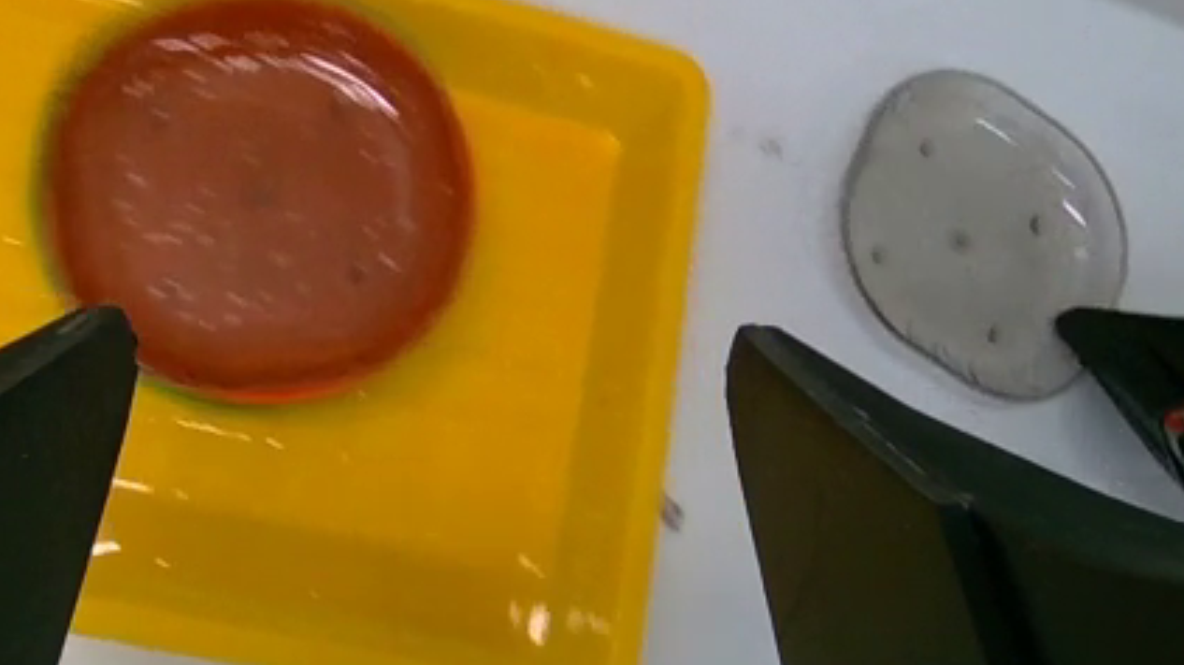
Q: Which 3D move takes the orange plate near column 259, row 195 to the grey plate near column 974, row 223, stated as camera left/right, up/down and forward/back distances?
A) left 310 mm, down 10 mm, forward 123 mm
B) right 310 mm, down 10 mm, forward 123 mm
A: B)
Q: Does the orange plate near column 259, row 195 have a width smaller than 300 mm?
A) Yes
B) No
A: A)
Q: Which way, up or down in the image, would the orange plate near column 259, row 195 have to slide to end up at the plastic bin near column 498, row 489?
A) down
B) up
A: A)
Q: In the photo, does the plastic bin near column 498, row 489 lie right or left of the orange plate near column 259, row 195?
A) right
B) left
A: A)
